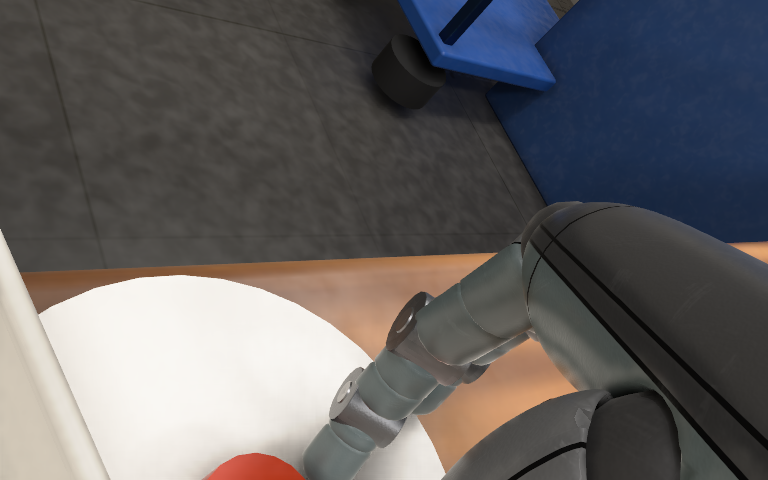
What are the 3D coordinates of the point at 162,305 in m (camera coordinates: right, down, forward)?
(-0.067, 0.020, 0.212)

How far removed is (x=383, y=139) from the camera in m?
1.785

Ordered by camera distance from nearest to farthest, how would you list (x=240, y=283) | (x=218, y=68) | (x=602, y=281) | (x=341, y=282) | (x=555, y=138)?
1. (x=602, y=281)
2. (x=240, y=283)
3. (x=341, y=282)
4. (x=218, y=68)
5. (x=555, y=138)

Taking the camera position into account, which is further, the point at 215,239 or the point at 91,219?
the point at 215,239

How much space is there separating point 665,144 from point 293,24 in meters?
1.013

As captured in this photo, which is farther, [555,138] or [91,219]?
[555,138]

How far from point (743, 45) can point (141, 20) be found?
1.386 m

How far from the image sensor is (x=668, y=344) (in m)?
0.088

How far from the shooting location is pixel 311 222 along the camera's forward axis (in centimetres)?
145.8

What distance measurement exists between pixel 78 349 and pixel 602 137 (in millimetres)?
1926

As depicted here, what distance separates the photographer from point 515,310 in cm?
15.5

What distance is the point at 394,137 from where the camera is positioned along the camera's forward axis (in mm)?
1820

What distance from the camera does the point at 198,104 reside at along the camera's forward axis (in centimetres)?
145.3

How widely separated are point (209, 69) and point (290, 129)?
21.5cm

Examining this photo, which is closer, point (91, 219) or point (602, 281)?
point (602, 281)

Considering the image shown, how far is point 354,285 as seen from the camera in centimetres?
27.8

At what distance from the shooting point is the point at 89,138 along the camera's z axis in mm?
1240

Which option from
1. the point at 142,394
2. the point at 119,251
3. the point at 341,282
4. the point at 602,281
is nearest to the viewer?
the point at 602,281

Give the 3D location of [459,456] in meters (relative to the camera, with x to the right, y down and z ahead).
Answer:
(0.028, 0.080, 0.261)

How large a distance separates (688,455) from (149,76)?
1.470 m

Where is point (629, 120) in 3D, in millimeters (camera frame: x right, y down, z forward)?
(661, -322, 1902)

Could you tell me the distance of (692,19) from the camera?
177.6cm

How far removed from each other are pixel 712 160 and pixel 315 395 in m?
1.749
